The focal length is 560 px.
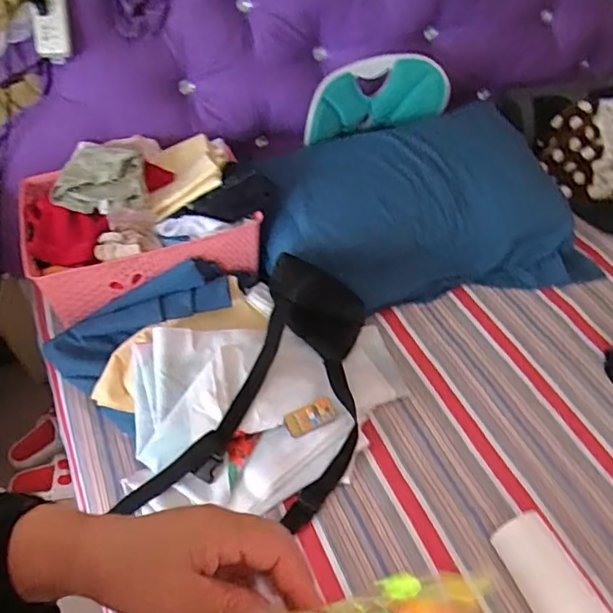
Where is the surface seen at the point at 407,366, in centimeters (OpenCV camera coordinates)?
(18.3, 11.2, 101.4)

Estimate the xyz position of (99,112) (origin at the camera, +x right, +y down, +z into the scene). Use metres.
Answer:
(-0.424, -0.393, 1.162)

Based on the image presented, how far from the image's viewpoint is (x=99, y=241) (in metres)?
0.940

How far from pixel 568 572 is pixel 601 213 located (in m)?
0.915

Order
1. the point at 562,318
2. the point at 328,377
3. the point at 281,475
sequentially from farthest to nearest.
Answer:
the point at 562,318 → the point at 328,377 → the point at 281,475

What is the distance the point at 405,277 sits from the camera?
107.2cm

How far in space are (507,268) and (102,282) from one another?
785 millimetres

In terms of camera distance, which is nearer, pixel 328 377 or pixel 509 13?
pixel 328 377

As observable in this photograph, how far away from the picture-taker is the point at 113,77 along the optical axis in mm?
1102

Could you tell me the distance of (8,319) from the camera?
49.92 inches

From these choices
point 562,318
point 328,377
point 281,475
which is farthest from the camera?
point 562,318

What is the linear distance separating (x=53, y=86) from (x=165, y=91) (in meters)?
0.212

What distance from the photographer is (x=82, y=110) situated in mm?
1153

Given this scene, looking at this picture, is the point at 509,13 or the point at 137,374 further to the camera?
the point at 509,13

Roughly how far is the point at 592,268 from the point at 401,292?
0.398 m

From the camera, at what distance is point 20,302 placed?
1236mm

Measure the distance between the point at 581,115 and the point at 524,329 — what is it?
57.9cm

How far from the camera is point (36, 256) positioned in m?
0.966

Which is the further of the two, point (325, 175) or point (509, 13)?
point (509, 13)

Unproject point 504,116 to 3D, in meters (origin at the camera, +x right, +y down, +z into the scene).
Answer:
(0.440, -0.419, 1.269)

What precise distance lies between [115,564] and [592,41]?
160.1 cm

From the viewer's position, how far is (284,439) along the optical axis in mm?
876

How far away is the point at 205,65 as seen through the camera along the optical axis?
1.165 meters
